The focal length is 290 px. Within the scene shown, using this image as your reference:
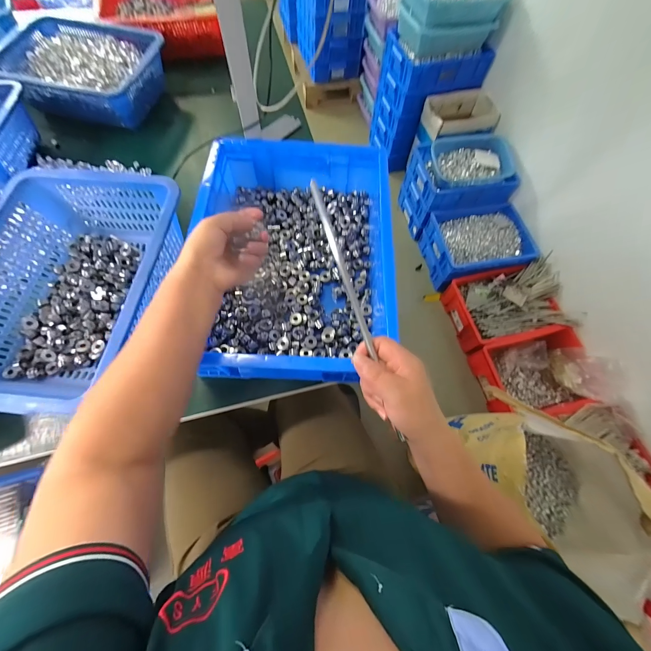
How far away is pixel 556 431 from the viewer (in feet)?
1.919

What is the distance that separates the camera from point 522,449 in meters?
0.605

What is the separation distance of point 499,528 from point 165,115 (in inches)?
41.15

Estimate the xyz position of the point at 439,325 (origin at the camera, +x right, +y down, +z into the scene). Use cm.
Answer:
(53.8, 0.1, 136.9)

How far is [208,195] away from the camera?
0.473 meters

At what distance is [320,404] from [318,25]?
225.1 cm

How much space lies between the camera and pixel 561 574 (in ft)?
0.843

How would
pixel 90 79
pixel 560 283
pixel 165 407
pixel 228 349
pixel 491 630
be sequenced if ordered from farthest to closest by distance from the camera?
pixel 560 283, pixel 90 79, pixel 228 349, pixel 165 407, pixel 491 630

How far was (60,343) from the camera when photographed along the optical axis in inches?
17.27

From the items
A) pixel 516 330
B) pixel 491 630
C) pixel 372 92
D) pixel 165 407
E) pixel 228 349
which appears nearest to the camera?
pixel 491 630

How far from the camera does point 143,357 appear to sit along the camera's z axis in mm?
283

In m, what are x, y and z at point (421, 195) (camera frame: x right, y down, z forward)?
(0.471, -0.634, 1.411)

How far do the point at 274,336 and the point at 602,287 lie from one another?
128.8cm

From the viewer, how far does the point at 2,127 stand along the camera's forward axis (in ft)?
1.735

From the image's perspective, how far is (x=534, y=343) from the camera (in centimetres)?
127.4

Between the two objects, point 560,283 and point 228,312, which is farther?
point 560,283

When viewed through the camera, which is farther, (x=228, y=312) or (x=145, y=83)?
(x=145, y=83)

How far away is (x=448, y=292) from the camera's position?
4.411ft

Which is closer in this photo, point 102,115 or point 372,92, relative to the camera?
point 102,115

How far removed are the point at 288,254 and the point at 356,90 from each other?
6.740ft

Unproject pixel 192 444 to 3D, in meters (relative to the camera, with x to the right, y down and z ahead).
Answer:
(-0.272, 0.244, 0.592)

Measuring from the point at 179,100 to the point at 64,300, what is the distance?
582mm

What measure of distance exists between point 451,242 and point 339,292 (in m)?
1.055
